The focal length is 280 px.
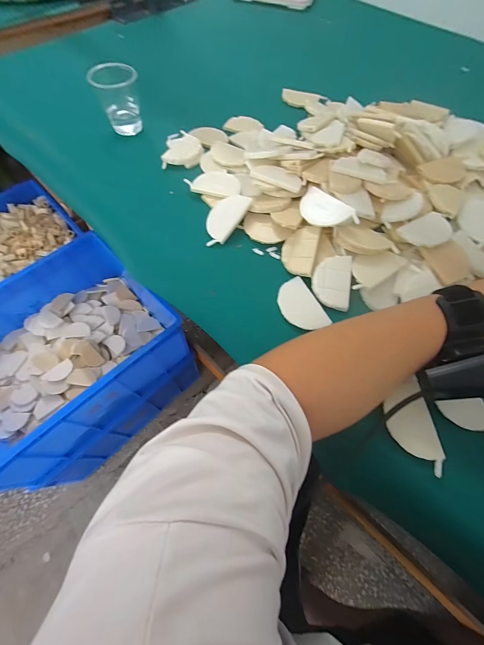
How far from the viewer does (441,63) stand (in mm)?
640

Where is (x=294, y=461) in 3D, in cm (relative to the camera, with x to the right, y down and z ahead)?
(3.7, 10.0, 20.0)

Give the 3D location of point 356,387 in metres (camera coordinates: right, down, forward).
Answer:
(0.098, 0.056, 0.240)

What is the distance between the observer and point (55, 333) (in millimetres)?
785

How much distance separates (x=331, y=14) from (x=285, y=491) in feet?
3.488

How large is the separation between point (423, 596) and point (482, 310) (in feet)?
3.176

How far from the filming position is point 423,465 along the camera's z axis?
9.62 inches

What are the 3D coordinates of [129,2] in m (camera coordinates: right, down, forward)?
(-0.263, -0.748, 0.653)

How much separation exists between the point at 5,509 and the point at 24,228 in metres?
0.975

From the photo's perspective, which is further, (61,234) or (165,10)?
(61,234)

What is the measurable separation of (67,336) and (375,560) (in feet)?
3.550

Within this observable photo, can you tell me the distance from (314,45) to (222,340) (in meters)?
0.898

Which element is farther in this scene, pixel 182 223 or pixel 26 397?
pixel 26 397

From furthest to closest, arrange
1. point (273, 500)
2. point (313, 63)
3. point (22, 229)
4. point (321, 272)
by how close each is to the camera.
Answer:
1. point (22, 229)
2. point (313, 63)
3. point (321, 272)
4. point (273, 500)

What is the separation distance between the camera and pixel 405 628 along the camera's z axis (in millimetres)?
414

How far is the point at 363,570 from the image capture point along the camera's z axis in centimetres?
79.0

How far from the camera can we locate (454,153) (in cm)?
41.4

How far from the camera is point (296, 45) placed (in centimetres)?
76.6

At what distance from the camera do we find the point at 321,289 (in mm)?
325

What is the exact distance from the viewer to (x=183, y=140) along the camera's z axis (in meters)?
0.440

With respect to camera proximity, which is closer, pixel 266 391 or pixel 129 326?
pixel 266 391

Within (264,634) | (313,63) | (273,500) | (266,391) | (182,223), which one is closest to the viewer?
(264,634)

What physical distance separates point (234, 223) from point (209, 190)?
0.070m
